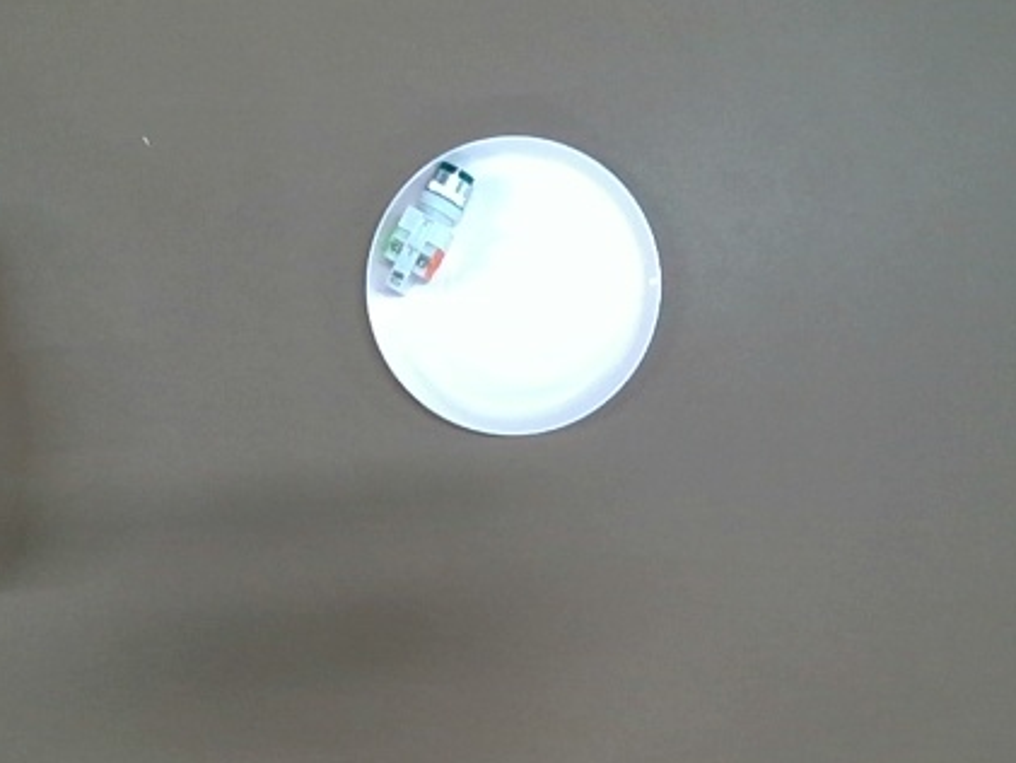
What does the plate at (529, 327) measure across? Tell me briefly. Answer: Side to side, the width of the plate at (529, 327) is about 18.3 cm.
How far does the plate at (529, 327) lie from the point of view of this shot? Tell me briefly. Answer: The plate at (529, 327) lies at roughly 60.1 cm from the camera.
